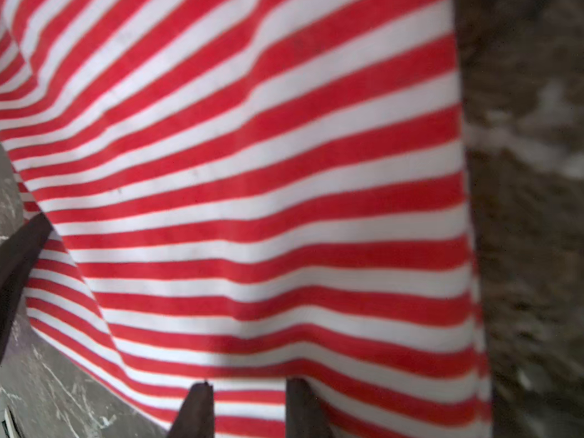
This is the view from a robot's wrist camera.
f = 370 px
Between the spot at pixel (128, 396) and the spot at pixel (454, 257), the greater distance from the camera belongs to the spot at pixel (128, 396).
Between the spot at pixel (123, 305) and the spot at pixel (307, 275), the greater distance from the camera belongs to the spot at pixel (123, 305).
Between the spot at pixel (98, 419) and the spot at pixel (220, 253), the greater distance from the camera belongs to the spot at pixel (98, 419).
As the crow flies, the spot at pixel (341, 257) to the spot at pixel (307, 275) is 1 centimetre.
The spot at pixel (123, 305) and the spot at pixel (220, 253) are 5 centimetres apart.
